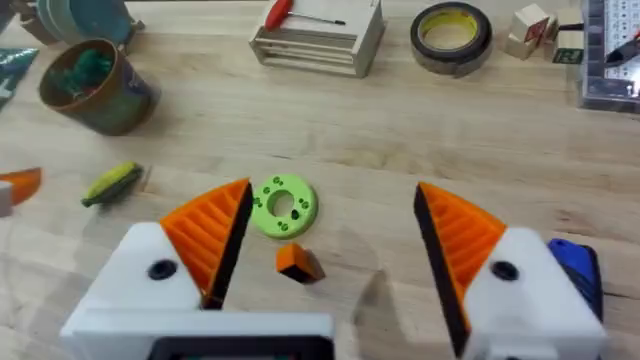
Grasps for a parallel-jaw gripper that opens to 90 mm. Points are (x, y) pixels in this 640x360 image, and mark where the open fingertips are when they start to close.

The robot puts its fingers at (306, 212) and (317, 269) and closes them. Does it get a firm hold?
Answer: No

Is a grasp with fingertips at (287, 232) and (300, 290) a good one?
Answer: Yes

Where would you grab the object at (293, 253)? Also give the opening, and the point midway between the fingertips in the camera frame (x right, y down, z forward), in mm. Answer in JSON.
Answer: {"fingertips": [[273, 267], [311, 254]], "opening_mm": 44, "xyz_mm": [-35, 96, 402]}

